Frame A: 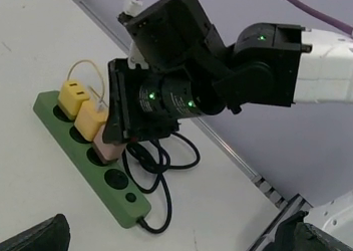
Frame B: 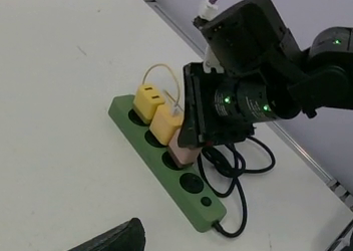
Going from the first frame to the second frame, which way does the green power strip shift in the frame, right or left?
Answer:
Right
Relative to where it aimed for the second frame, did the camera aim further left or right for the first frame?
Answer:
Right
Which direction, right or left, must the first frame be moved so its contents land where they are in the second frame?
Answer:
Right
